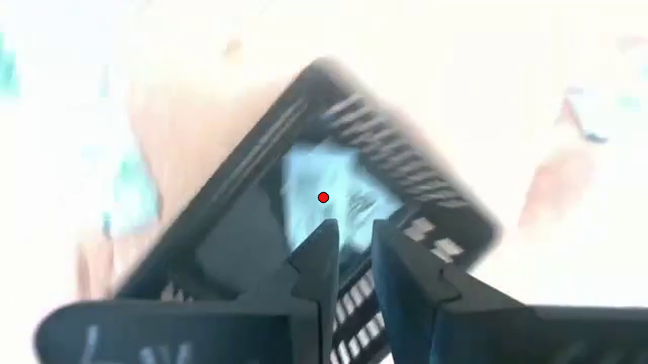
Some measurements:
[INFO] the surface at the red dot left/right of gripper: Left.
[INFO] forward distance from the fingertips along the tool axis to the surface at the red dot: 7.9 cm.
